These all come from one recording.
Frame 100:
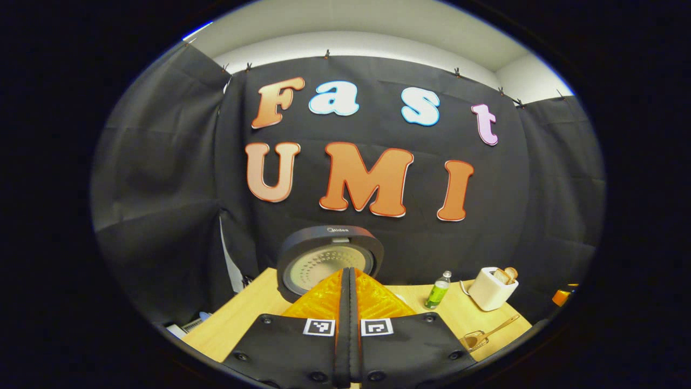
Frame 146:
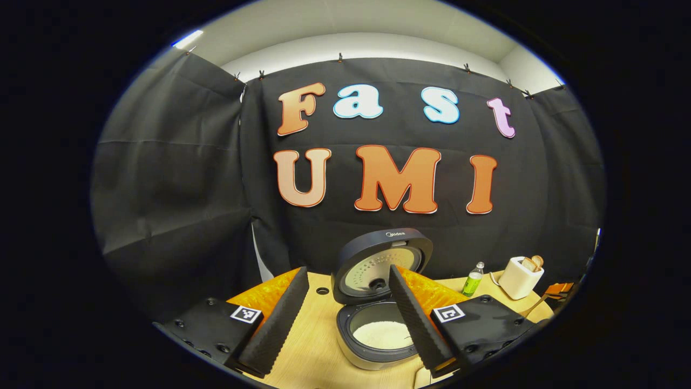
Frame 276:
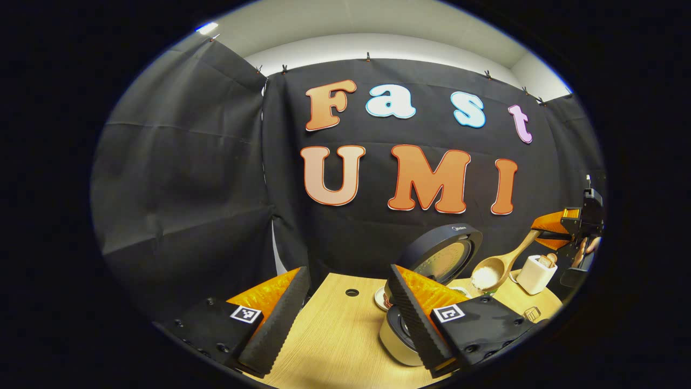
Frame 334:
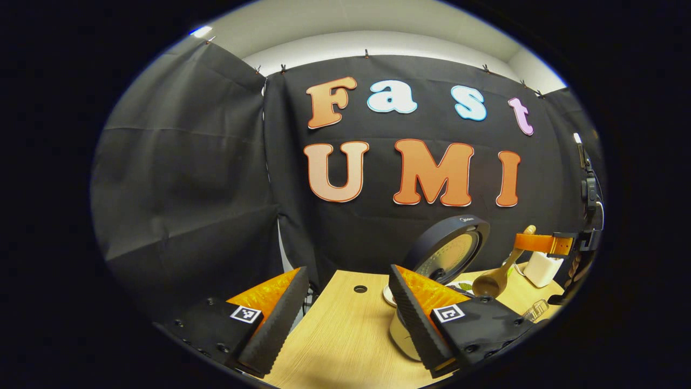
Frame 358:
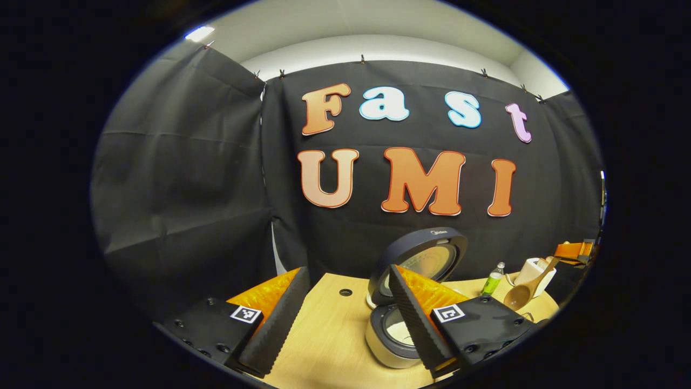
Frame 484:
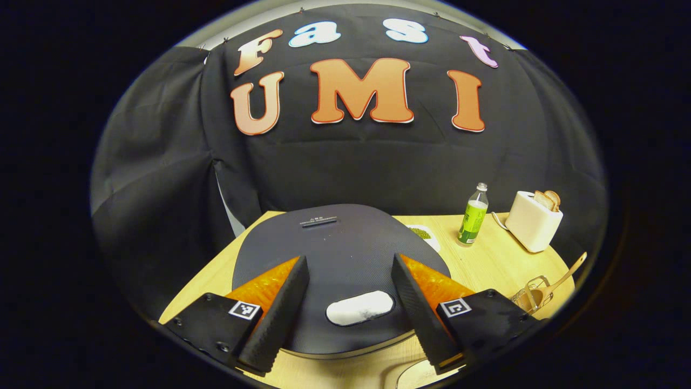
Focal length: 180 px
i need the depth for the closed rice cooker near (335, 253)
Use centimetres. 18.2 cm.
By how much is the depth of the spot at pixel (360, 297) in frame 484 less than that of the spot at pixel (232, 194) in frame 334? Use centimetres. 53.0 cm.
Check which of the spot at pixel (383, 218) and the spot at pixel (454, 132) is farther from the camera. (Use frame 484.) The spot at pixel (454, 132).
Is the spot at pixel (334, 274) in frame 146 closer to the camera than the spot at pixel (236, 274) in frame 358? Yes.
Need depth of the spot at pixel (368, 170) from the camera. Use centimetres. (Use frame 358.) 77.0 cm.
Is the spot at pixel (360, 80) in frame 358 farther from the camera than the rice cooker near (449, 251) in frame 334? Yes.
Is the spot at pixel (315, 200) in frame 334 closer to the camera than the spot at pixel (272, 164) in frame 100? No.
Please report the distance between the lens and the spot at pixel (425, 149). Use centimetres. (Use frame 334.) 66.3 cm.
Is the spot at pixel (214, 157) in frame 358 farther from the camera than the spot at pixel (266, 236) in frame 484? Yes.
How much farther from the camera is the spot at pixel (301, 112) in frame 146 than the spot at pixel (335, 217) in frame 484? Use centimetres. 52.8 cm.
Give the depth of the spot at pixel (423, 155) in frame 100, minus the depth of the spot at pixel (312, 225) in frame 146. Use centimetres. -21.4 cm.
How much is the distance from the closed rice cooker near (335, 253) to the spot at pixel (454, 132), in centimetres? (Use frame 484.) 60.4 cm.
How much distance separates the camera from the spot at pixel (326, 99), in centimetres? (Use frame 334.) 77.2 cm.
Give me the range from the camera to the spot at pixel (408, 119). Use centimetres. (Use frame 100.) 64.5 cm.
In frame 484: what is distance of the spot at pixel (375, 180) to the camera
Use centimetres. 63.6 cm.
